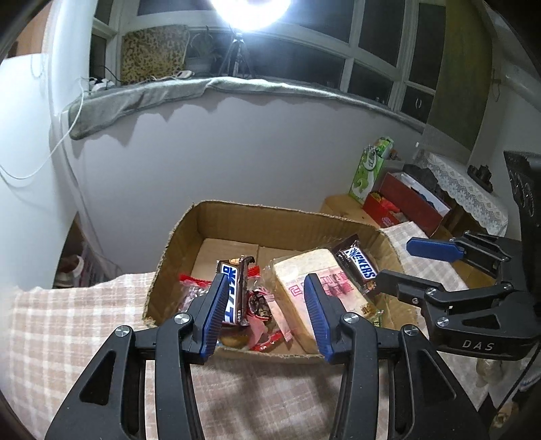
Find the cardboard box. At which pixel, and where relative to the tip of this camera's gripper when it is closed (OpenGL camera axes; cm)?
[176, 244], offset (-9.7, 1.4, -7.8)

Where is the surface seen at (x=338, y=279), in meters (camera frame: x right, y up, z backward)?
(0.078, -0.059, -0.213)

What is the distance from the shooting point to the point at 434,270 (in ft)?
0.957

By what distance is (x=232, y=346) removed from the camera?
0.158 m

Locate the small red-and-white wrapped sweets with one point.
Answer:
(260,305)

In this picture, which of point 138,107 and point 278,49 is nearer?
point 138,107

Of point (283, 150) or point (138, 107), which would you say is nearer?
point (138, 107)

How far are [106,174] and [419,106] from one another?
243.6cm

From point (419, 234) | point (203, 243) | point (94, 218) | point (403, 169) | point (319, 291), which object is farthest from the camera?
point (403, 169)

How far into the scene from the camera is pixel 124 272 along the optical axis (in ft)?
2.306

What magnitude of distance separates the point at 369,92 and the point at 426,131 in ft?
2.997

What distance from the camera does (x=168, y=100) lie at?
1.358ft

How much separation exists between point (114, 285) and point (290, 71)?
1.471 m

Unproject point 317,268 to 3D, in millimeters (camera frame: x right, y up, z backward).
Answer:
(56, -48, -225)

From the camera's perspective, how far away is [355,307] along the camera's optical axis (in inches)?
7.34

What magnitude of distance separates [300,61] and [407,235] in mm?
1338

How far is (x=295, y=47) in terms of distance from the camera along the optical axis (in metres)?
0.992

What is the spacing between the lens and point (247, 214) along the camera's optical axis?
263 mm

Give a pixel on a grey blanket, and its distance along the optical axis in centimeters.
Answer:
(135,98), 36.7 centimeters

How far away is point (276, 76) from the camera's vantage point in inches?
43.52
